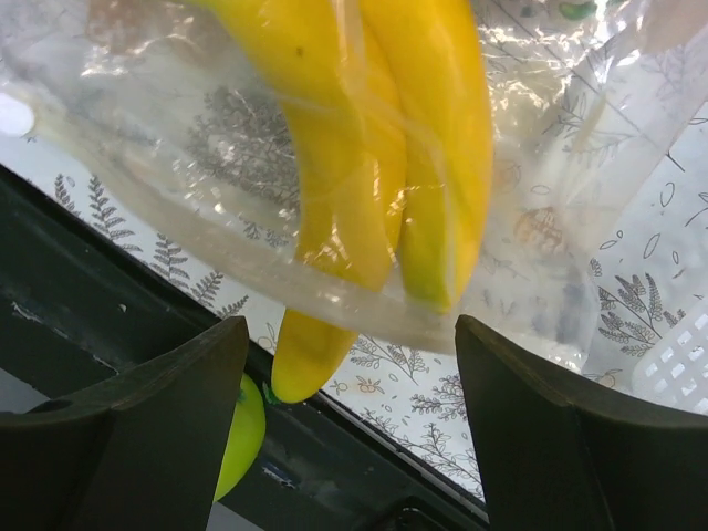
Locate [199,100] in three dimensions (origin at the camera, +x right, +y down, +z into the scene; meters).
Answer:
(-0.069, -0.076, 0.194)

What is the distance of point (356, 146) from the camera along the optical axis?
0.138 meters

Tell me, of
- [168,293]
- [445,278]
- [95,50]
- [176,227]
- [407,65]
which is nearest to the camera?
[407,65]

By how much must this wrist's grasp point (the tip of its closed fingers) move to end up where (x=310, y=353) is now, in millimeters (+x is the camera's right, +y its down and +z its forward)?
(-16, 15, 27)

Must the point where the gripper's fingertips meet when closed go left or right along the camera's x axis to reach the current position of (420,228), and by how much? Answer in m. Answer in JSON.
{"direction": "right", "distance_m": 0.025}

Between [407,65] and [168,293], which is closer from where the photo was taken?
[407,65]

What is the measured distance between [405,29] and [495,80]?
0.066 meters

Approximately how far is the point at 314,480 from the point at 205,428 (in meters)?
0.213

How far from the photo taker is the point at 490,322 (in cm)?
22.7

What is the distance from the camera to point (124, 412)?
71 millimetres

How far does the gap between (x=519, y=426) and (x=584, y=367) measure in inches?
6.64

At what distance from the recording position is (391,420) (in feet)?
0.860

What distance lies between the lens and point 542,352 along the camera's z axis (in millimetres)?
232

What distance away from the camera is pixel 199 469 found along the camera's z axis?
4.12 inches

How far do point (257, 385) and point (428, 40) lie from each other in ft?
0.688

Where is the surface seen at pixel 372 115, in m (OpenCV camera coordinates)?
(0.006, -0.048, 0.136)

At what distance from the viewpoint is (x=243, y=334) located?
14.5cm

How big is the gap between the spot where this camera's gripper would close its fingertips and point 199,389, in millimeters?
58

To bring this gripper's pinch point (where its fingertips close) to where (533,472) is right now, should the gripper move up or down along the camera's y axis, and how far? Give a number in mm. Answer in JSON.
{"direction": "down", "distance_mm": 21}

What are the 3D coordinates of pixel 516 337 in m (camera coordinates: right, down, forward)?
(0.086, 0.036, 0.230)

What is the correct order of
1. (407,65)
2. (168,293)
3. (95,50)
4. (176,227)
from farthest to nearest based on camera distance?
(168,293) > (176,227) > (95,50) > (407,65)

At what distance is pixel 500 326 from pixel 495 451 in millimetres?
128

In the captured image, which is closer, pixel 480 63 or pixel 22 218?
pixel 480 63

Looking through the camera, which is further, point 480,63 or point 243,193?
point 243,193

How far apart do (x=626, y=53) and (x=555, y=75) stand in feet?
0.088

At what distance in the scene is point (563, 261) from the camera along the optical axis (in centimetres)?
20.9

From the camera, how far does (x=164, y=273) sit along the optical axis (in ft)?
0.767
